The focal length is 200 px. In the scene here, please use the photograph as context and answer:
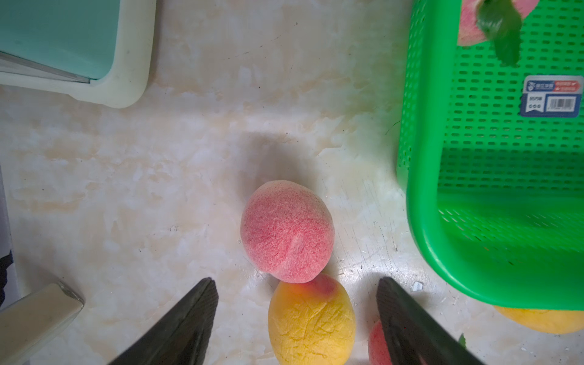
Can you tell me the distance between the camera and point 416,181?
0.109 meters

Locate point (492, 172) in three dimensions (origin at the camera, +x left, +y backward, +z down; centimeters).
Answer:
(-19.1, -19.5, -0.3)

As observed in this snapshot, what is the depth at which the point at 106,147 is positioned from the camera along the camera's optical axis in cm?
20.1

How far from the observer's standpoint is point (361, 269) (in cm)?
21.8

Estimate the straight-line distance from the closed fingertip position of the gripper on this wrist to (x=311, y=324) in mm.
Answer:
84

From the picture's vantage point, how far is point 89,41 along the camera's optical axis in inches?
5.27

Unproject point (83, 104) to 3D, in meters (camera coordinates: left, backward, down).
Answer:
(0.202, -0.195, -0.064)

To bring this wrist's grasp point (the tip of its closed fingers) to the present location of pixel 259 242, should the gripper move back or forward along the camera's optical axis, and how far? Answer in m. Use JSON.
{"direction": "forward", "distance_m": 0.046}

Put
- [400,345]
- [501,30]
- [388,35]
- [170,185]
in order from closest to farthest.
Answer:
1. [400,345]
2. [501,30]
3. [388,35]
4. [170,185]

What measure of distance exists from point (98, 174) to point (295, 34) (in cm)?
23.2

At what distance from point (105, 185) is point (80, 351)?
194 millimetres

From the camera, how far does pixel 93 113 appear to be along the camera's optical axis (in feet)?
0.645

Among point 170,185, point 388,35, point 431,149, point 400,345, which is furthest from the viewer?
point 170,185

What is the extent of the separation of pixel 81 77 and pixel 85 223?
0.146m

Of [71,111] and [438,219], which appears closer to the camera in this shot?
[438,219]

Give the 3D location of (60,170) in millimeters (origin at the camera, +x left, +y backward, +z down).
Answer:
(235, -204, -5)

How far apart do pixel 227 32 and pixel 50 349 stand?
38.6cm

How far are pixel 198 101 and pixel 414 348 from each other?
0.718ft

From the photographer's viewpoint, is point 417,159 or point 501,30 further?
point 501,30

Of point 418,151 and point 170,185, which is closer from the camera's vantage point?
point 418,151

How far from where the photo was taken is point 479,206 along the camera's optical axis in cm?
18.7

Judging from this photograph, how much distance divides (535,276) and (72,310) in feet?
1.303

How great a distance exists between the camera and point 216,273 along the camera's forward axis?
22.0cm

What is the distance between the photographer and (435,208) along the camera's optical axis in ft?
0.364

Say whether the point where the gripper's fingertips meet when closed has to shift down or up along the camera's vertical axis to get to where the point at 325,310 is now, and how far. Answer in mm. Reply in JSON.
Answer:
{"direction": "down", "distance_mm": 49}

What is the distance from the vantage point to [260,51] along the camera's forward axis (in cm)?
18.8

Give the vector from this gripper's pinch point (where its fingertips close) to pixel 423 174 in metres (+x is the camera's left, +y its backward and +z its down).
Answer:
(-0.069, -0.013, -0.051)
